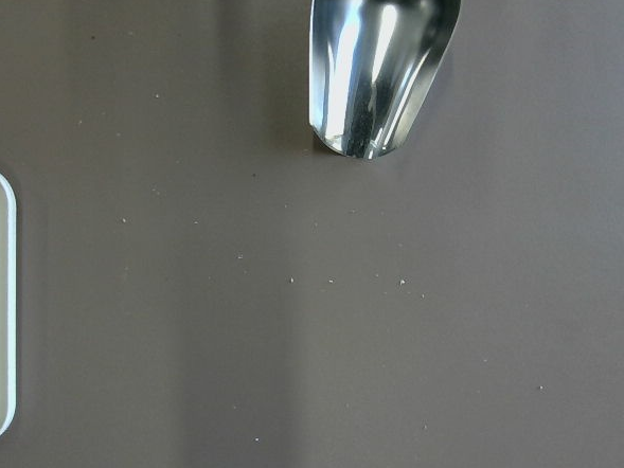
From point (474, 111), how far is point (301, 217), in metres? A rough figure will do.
Around 0.15 m, point to point.
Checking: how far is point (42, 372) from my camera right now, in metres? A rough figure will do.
It's roughly 0.38 m from the lens.
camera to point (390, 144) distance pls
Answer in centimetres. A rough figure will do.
About 34 cm.
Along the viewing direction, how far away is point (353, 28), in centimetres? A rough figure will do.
About 34 cm.
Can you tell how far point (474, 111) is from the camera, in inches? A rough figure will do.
Looks like 14 in.
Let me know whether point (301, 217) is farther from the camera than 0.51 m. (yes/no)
No.
